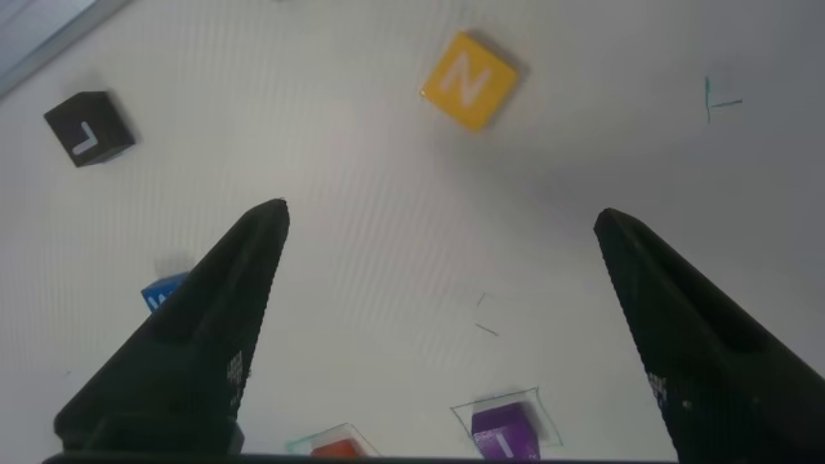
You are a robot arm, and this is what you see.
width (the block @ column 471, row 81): 30 mm.
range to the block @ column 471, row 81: 169 mm.
